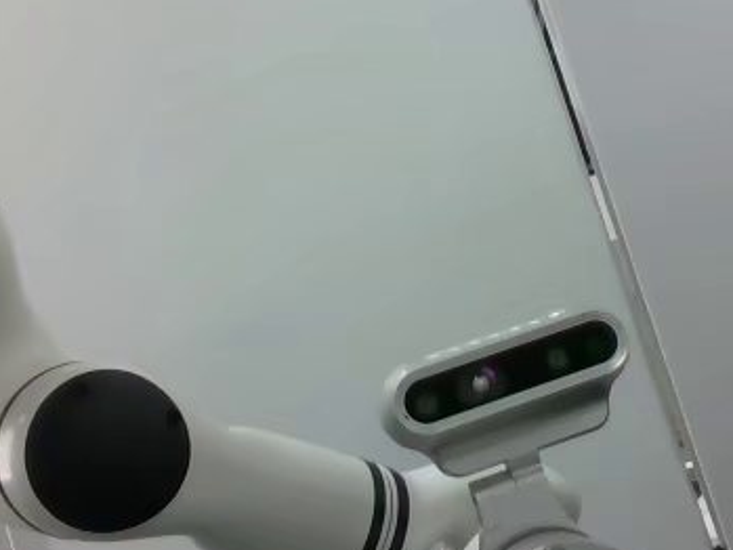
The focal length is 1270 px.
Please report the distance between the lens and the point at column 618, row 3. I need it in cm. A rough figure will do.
72 cm.
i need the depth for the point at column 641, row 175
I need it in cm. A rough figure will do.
71 cm.
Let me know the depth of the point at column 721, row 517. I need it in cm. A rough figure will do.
70 cm.
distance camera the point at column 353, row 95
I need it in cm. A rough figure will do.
74 cm.
